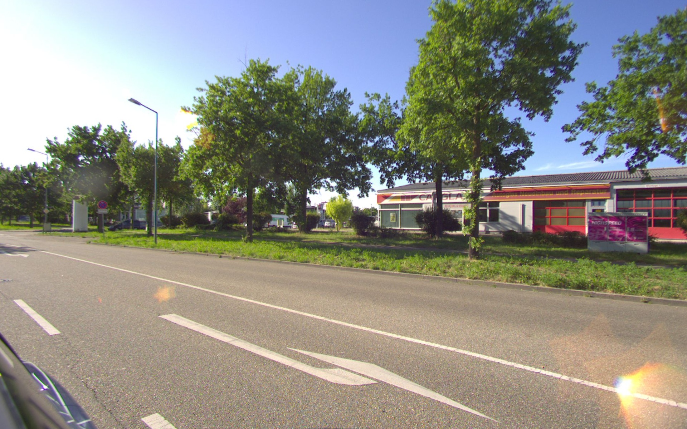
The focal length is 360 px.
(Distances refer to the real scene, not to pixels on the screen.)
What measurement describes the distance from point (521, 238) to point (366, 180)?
1277 cm

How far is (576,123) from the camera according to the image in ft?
56.3

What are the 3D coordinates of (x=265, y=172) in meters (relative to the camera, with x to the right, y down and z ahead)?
(-3.37, -1.85, 16.51)

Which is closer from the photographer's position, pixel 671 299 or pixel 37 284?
pixel 671 299

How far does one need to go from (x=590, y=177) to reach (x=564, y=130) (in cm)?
1329

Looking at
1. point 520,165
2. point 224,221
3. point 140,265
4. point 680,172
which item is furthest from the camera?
point 224,221

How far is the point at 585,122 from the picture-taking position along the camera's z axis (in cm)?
1680

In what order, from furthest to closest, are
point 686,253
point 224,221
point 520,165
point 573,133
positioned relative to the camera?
point 224,221 → point 520,165 → point 573,133 → point 686,253

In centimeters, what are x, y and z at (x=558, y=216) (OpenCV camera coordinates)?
(1691, 22, 2739)

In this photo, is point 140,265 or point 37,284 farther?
point 140,265

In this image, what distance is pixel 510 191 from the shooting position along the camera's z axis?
29304mm

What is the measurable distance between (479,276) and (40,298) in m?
10.2

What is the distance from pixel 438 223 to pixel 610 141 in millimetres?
9326

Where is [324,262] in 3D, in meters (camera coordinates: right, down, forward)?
(-0.51, 1.77, 13.14)

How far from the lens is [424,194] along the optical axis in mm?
34037

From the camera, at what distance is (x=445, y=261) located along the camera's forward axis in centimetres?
1142

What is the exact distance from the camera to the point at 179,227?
43.8 meters

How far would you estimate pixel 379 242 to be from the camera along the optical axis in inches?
868

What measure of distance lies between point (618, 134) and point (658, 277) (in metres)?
9.28

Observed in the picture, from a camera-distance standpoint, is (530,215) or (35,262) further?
(530,215)

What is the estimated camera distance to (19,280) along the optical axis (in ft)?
29.6

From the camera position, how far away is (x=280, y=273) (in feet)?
37.4

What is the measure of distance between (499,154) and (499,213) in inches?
785
